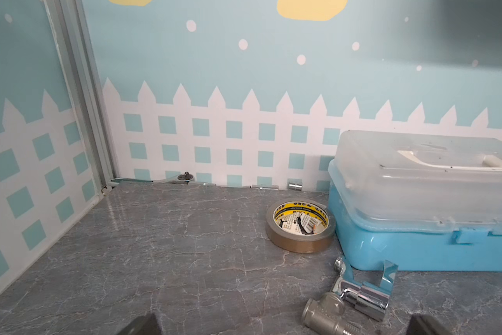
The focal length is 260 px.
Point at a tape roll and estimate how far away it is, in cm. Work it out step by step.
Location: (302, 223)
Opposite edges: (265, 226), (335, 226)
Apparent size = 335 - 265 = 70 px
Physical size ≈ 9.5 cm
Distance = focal length * physical size / apparent size = 260 * 9.5 / 70 = 35.3 cm
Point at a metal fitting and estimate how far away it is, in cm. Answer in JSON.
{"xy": [322, 314], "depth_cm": 24.1}
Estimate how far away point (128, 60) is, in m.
0.42
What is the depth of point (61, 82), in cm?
39.9
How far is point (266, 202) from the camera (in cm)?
43.6
